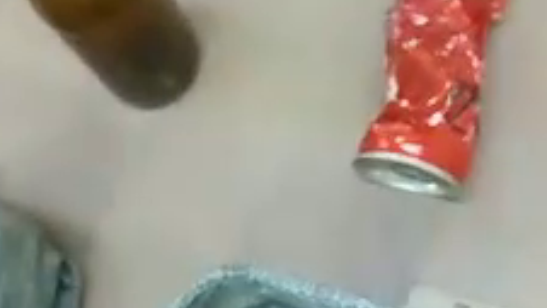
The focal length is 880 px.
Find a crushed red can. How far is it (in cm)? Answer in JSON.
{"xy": [429, 61], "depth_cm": 38.2}
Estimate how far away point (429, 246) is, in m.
0.410
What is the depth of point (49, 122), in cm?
45.4
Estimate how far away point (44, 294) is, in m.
0.403
